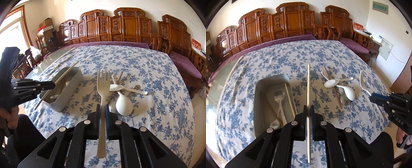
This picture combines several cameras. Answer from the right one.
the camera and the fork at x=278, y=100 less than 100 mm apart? No.
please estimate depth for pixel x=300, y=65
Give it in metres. About 0.377 m.
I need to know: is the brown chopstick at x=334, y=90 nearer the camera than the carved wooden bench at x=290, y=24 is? Yes.
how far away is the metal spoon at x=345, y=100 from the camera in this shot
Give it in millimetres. About 257 mm.
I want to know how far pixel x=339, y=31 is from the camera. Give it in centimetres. About 68.1 cm.
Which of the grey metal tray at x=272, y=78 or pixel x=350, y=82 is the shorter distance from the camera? The grey metal tray at x=272, y=78.
